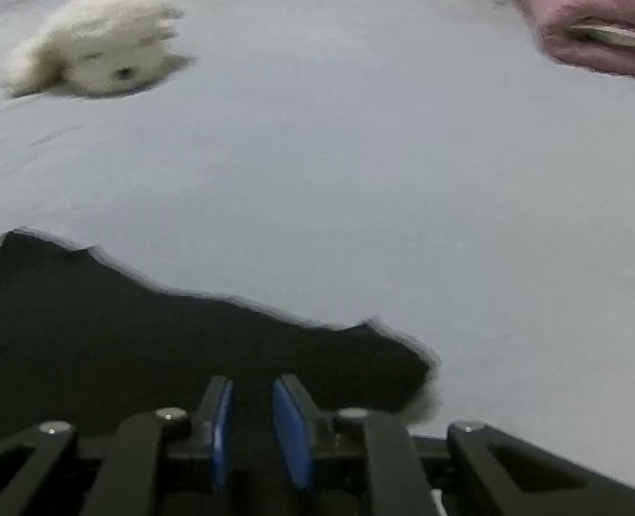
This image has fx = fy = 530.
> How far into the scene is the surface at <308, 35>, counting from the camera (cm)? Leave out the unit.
74.1
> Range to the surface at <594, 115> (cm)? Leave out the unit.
52.6
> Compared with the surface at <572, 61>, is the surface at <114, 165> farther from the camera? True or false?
False
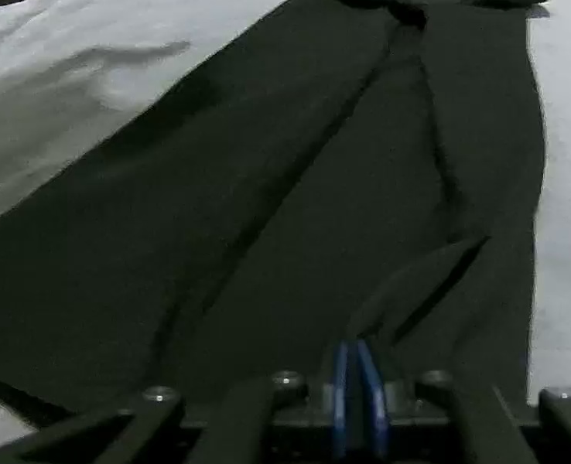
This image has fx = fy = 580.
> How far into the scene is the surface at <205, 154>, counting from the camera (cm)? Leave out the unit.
29.3
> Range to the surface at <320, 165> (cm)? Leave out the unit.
30.6
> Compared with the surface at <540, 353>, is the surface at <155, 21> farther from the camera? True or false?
True
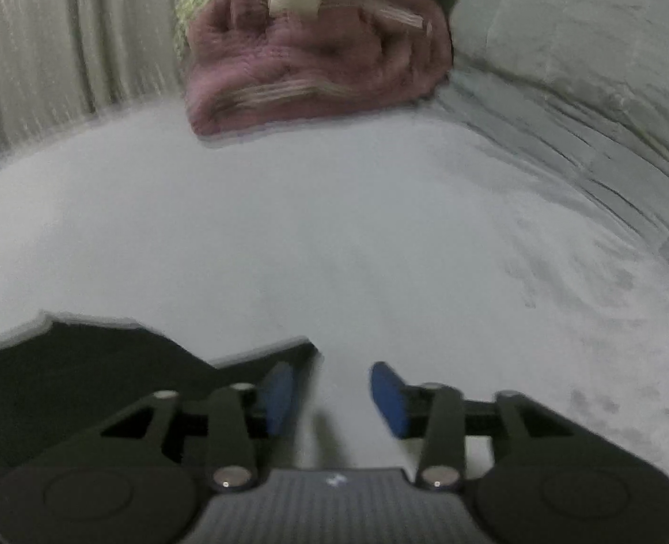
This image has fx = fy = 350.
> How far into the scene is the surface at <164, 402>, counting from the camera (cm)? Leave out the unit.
8.4
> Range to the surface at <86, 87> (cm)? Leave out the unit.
159.1
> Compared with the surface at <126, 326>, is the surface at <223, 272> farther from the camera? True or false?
True
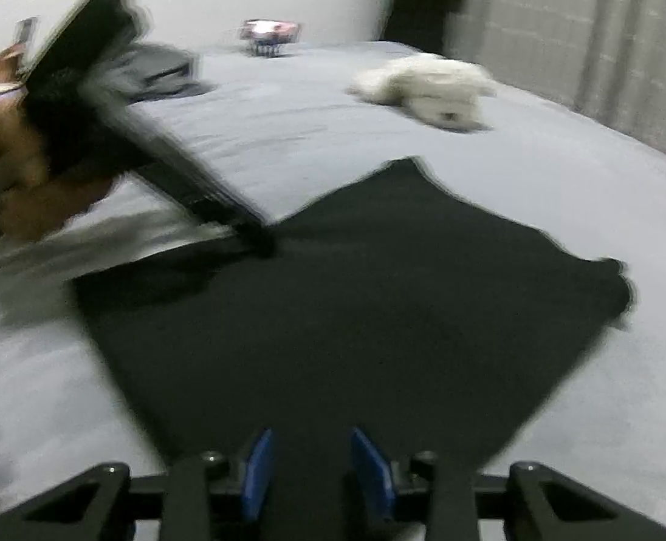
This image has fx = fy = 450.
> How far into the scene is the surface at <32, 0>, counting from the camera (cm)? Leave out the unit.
127.2
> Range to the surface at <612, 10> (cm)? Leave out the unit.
180.6
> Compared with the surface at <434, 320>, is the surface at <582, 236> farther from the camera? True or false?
True
